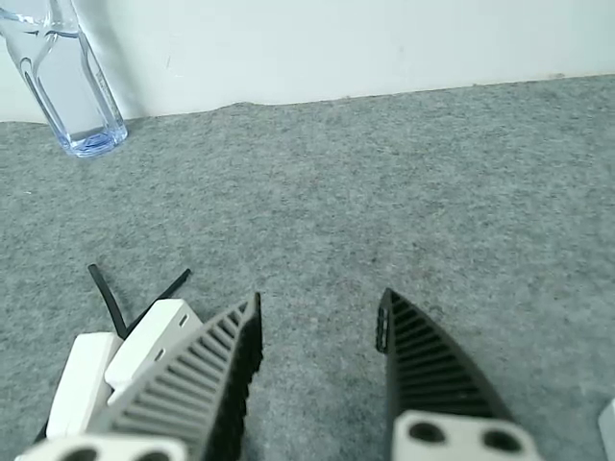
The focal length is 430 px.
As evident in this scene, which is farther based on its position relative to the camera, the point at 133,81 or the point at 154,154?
the point at 133,81

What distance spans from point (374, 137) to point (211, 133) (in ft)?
0.51

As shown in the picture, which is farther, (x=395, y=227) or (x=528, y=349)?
(x=395, y=227)

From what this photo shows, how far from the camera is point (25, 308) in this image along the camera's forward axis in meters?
0.28

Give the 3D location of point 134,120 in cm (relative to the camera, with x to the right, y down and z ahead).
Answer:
(-18.0, -11.6, 45.5)

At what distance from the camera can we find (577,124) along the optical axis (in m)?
0.37

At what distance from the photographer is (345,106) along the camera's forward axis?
0.43 metres

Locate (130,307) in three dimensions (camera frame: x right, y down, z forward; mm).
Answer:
(-109, 48, 271)

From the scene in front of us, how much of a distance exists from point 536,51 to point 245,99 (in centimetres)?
28.3

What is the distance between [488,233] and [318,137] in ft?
0.57

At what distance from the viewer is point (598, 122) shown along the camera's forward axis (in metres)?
0.36

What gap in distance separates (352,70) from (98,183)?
0.842ft

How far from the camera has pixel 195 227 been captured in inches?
12.60

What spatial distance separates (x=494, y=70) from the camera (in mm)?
420

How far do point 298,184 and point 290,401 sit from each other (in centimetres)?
17.7

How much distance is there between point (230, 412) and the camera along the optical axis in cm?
8.8

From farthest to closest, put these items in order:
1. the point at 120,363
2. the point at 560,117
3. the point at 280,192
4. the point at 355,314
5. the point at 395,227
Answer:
the point at 560,117 → the point at 280,192 → the point at 395,227 → the point at 355,314 → the point at 120,363

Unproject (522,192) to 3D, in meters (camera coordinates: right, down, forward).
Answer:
(0.155, -0.028, 0.311)

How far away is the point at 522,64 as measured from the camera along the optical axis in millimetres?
416

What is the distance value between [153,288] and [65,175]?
0.18m

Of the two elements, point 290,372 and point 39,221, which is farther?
point 39,221

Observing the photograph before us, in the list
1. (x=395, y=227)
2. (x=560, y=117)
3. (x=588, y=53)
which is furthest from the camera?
(x=588, y=53)

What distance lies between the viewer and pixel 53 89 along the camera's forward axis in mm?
365
